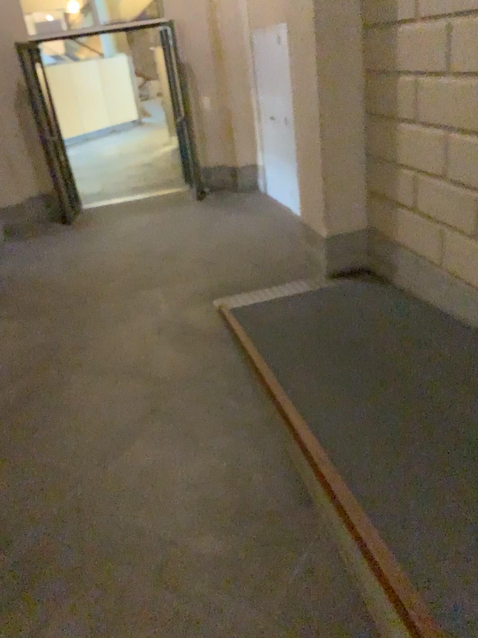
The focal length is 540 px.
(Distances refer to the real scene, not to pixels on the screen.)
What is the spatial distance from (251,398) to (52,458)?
109 cm

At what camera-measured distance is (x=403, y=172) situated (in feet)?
11.5

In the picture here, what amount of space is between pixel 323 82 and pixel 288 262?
5.02ft

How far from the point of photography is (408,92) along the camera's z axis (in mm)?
3211

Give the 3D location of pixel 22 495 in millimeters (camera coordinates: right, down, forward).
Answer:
(-1017, 867, 2537)

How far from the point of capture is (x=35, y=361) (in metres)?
3.73

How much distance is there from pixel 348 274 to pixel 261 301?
0.82 metres

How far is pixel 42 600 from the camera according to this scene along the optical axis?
203cm

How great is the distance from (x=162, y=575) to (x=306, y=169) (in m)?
3.05

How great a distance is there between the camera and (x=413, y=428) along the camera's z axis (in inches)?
89.7

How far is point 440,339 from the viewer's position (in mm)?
3018

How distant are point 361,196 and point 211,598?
10.4 feet

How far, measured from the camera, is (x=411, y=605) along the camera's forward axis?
1.46 m

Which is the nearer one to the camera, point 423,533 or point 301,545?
point 423,533

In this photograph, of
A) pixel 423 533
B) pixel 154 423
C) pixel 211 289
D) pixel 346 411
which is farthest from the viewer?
pixel 211 289

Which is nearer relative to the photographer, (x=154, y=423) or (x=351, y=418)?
(x=351, y=418)

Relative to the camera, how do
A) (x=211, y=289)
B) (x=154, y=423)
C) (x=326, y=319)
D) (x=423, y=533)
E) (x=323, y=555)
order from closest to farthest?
(x=423, y=533) → (x=323, y=555) → (x=154, y=423) → (x=326, y=319) → (x=211, y=289)

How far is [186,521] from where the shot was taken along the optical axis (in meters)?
2.27

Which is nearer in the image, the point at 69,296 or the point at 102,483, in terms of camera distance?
the point at 102,483

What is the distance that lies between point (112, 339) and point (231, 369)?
41.6 inches

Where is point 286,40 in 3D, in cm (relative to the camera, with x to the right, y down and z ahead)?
(36, -201, 397)

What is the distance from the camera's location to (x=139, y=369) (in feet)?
11.3

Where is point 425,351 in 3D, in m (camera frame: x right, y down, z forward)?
(1.02, 0.21, 2.91)
